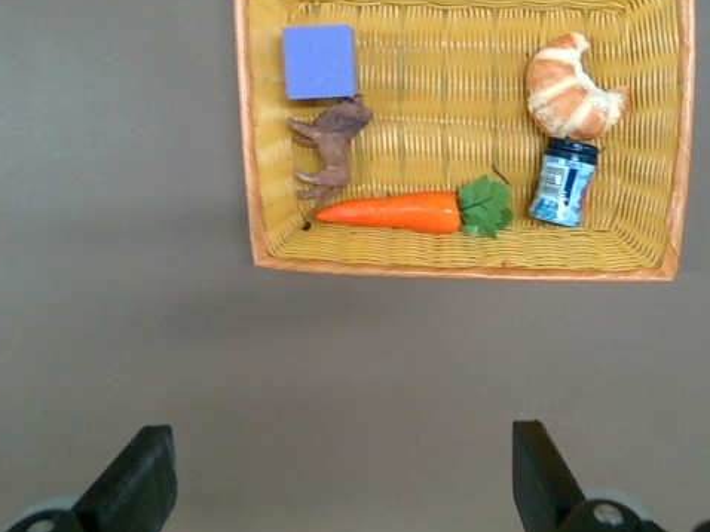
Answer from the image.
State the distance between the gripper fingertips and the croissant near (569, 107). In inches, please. 16.7 inches, roughly.
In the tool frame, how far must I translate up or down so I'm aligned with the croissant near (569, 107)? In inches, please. It's 4.8 inches up in the gripper's frame.
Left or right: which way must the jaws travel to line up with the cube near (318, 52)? Hmm, left.
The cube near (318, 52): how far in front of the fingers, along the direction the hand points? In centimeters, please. Approx. 35.3 centimeters.
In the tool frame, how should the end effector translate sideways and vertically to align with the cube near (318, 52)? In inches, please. Move the gripper 1.7 inches left and 6.5 inches up.
